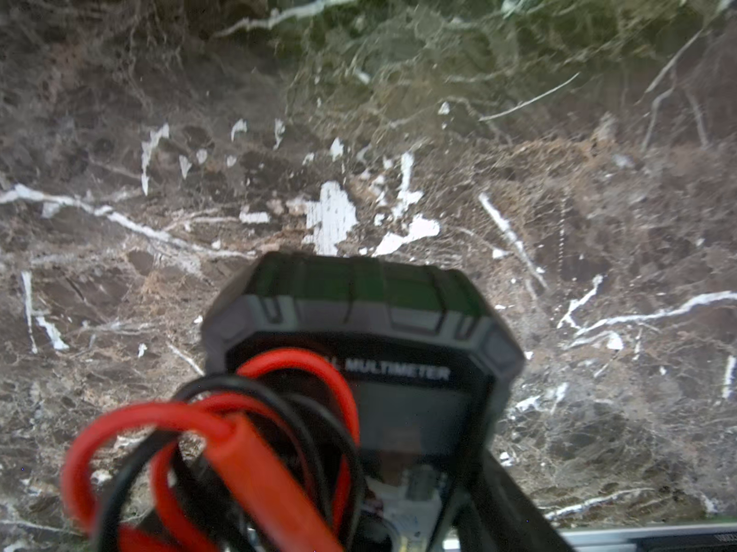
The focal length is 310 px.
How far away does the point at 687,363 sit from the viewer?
276 mm

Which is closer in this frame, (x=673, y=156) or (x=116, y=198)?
(x=116, y=198)

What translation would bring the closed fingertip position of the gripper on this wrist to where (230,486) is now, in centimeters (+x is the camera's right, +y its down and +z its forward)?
(-1.8, -1.3, -3.8)

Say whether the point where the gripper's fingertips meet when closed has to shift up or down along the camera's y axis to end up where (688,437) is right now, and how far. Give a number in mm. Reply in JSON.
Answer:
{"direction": "down", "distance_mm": 83}

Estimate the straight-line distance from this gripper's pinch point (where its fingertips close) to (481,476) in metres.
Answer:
0.04

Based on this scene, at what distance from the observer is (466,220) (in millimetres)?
219

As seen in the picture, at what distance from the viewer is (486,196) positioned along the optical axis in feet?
0.71

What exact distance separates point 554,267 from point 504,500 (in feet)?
0.67

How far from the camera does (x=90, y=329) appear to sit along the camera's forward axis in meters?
0.20

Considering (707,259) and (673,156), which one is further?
(707,259)

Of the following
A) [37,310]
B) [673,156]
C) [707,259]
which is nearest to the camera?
[37,310]

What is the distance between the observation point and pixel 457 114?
7.90 inches

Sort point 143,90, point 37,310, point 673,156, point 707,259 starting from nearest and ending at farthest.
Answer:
1. point 143,90
2. point 37,310
3. point 673,156
4. point 707,259

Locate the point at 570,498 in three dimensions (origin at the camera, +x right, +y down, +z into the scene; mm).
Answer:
(183, 191, 299)

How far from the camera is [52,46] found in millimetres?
158

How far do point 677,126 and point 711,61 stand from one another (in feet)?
0.12

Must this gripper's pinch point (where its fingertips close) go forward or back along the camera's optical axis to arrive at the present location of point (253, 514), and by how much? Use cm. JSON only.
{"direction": "back", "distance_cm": 3.8}

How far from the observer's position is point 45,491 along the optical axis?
0.734 feet

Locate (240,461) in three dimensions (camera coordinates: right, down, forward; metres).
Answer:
(-0.023, 0.032, 0.054)

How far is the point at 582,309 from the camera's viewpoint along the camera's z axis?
25.0 centimetres

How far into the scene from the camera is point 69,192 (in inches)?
6.97

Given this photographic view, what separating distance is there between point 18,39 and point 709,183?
444 millimetres

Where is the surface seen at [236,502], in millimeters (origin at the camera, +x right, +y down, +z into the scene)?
(-36, 57, 80)

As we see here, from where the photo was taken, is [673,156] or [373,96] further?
[673,156]

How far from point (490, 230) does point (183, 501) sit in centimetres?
21.6

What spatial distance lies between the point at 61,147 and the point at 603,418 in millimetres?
439

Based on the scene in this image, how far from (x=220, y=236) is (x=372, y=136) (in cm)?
11.6
